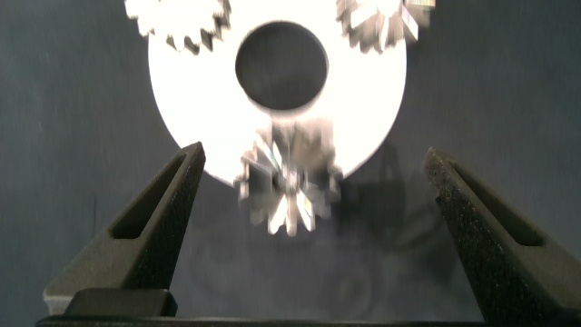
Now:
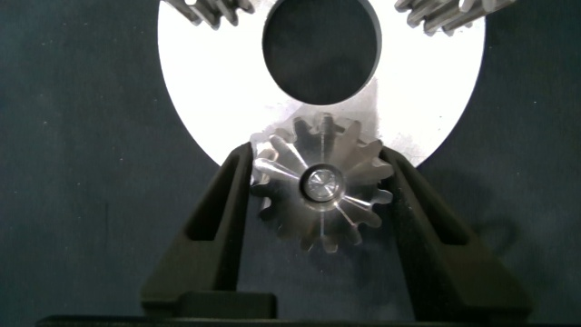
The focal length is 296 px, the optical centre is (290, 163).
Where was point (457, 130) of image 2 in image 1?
[391, 131]
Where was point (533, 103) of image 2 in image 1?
[446, 110]
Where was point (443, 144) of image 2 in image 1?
[381, 143]
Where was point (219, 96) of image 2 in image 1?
[199, 106]
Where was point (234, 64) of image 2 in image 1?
[211, 79]
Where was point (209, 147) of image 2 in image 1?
hidden
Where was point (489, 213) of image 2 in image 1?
[419, 198]
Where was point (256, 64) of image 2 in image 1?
[229, 79]
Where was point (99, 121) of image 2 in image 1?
[91, 127]
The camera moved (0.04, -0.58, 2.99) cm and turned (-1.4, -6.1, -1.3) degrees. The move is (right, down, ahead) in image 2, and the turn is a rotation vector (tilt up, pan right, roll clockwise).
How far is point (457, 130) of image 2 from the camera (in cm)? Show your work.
In image 1: (391, 131)
Lens distortion: small
Without the rotation = (391, 131) rotated by (1.4, 6.1, 1.3) degrees = (429, 125)
Parallax in x = 429 - 457 = -28 px
Pixels from centre = 429 - 290 = 139 px
Depth = (focal length * move right - pixels from centre * move ahead) / parallax = (296 * 0.04 - 139 * 2.99) / (-28) = (11.84 - 415.61) / (-28) = -403.77 / (-28) = 14.4 cm
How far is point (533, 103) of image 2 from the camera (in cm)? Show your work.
In image 1: (446, 110)
Lens distortion: small
Without the rotation = (446, 110) rotated by (1.4, 6.1, 1.3) degrees = (491, 103)
Parallax in x = 491 - 533 = -42 px
Pixels from centre = 491 - 290 = 201 px
Depth = (focal length * move right - pixels from centre * move ahead) / parallax = (296 * 0.04 - 201 * 2.99) / (-42) = (11.84 - 600.99) / (-42) = -589.15 / (-42) = 14.0 cm
